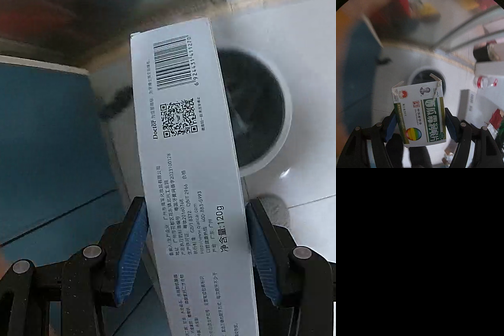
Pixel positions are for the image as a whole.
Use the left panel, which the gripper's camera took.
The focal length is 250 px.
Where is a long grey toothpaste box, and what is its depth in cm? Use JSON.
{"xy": [195, 189], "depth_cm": 11.2}
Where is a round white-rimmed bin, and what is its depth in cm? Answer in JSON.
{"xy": [263, 117], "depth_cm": 55.5}
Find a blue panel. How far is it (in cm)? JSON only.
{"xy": [37, 141], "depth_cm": 45.5}
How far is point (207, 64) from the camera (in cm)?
12.9
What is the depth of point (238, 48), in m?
0.410
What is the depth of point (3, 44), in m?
0.509
